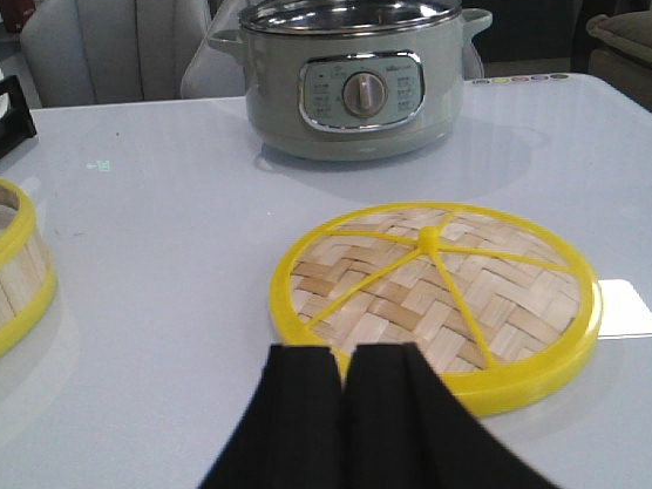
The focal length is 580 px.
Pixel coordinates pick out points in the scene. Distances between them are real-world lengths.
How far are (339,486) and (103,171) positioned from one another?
0.627m

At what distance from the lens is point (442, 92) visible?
0.584 metres

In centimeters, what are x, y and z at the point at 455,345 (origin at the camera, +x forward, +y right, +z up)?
(32.7, 7.3, -5.7)

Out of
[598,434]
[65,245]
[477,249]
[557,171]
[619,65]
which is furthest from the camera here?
[619,65]

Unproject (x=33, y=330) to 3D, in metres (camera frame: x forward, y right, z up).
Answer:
(0.409, -0.202, -0.059)

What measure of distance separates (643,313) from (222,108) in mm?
604

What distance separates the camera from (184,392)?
34.6 centimetres

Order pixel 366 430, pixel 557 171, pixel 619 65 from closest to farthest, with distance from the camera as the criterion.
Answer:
1. pixel 366 430
2. pixel 557 171
3. pixel 619 65

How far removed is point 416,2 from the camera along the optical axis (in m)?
0.605

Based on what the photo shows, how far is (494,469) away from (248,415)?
3.8 cm

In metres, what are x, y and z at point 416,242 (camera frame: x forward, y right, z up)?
(0.392, 0.062, 0.002)

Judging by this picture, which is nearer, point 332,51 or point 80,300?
point 80,300

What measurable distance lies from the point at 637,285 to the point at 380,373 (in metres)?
0.363

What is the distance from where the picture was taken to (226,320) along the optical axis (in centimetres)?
40.1

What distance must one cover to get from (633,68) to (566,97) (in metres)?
0.814

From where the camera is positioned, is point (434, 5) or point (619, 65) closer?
point (434, 5)

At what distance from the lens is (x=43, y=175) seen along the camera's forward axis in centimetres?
64.6

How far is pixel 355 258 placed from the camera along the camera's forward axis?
396mm

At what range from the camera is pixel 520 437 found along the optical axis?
0.301 meters

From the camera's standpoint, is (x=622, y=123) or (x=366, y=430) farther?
(x=622, y=123)

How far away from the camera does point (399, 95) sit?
54.6cm

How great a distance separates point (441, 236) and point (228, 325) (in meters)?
0.160

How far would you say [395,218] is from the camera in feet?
1.458
